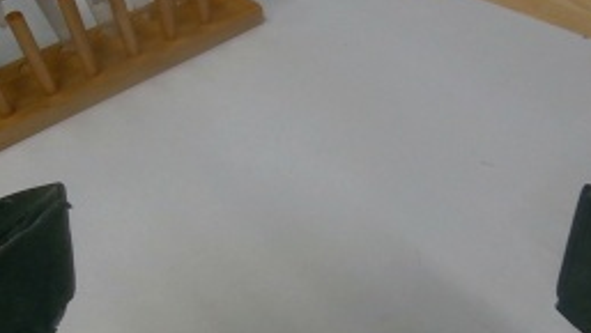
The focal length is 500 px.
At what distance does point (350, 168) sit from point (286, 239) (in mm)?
59

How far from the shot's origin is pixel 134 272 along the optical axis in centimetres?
24.3

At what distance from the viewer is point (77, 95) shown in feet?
1.048

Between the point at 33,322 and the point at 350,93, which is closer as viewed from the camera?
the point at 33,322

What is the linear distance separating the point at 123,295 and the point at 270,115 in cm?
14.1

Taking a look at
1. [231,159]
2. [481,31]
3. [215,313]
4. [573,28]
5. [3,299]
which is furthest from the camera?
[573,28]

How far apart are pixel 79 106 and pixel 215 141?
10.0cm

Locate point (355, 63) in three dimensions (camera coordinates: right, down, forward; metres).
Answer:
(0.041, -0.071, 0.350)

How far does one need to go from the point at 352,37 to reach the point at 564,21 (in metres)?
0.174

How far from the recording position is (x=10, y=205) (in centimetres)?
7.4

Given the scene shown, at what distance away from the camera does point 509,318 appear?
0.727 ft

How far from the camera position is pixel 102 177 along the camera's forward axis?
0.287m

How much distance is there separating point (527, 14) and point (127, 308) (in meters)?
0.374

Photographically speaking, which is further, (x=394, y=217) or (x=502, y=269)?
(x=394, y=217)

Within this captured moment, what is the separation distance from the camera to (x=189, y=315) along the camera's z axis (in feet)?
0.744

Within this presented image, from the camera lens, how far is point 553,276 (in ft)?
0.770

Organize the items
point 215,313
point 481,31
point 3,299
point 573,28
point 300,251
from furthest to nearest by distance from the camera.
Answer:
point 573,28
point 481,31
point 300,251
point 215,313
point 3,299

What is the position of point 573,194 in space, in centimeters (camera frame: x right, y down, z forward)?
(14.3, 1.4, 26.6)

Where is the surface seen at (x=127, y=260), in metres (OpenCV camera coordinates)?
(-0.085, 0.048, 0.248)

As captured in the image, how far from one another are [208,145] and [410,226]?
12.7cm

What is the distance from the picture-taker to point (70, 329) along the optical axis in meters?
0.223

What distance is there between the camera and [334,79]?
1.108ft

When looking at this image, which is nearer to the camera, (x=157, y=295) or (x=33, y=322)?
(x=33, y=322)
